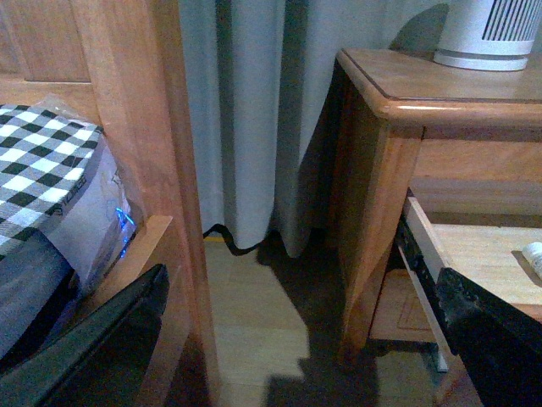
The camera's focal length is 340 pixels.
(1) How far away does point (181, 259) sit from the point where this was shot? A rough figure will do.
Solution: 36 centimeters
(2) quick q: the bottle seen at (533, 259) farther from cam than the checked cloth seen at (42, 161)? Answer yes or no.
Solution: Yes
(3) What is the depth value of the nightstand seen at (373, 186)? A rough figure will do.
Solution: 41 centimeters
